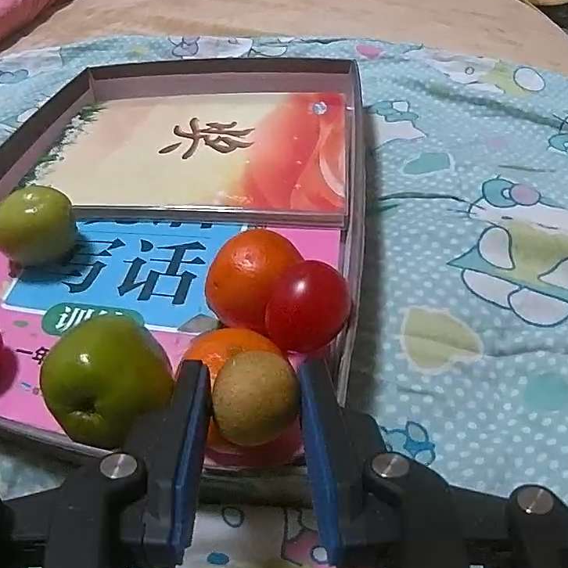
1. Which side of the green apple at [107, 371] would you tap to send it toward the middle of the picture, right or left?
Left.
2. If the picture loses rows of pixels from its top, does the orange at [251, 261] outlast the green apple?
No.
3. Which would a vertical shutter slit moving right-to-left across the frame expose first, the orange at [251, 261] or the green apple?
The orange.
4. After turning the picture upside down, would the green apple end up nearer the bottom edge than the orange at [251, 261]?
No.
